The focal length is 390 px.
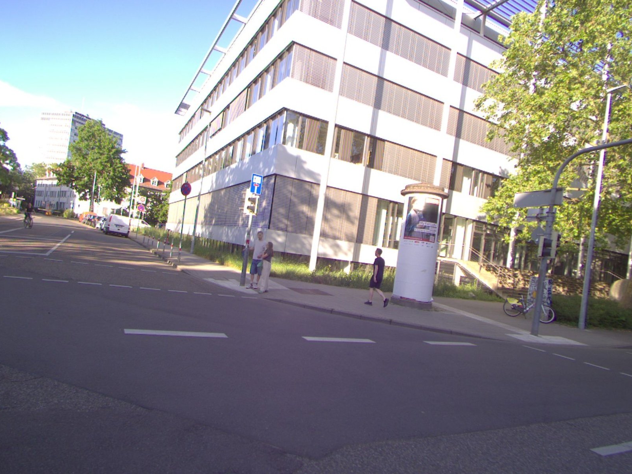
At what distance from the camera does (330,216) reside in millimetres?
24459

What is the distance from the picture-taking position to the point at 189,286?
11374 mm

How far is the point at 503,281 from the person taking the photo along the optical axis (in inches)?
923

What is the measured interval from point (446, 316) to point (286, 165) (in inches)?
530

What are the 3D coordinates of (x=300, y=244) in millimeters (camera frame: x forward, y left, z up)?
(23381, 919, -421)

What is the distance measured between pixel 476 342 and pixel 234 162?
25.9 metres

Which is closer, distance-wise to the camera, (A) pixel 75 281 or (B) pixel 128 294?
(B) pixel 128 294

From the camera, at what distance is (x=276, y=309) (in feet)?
31.8

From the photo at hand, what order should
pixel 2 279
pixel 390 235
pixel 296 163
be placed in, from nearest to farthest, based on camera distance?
pixel 2 279
pixel 296 163
pixel 390 235

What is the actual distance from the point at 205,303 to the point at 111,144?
7914 cm

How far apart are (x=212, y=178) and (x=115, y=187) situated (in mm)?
48265

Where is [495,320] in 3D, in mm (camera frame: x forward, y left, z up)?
(13503, -6197, -2803)

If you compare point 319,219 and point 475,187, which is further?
point 475,187

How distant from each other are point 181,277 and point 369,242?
14803mm

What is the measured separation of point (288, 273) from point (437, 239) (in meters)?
6.39

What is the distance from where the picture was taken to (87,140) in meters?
76.7

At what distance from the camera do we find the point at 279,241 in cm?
2273

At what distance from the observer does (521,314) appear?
15.1m

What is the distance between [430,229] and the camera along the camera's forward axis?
13.4 meters

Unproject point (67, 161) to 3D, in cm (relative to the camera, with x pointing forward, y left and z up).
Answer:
(7520, 4814, 1405)

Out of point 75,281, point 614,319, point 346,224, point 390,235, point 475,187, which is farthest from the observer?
point 475,187

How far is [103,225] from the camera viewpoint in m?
40.1

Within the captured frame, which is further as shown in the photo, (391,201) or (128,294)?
(391,201)
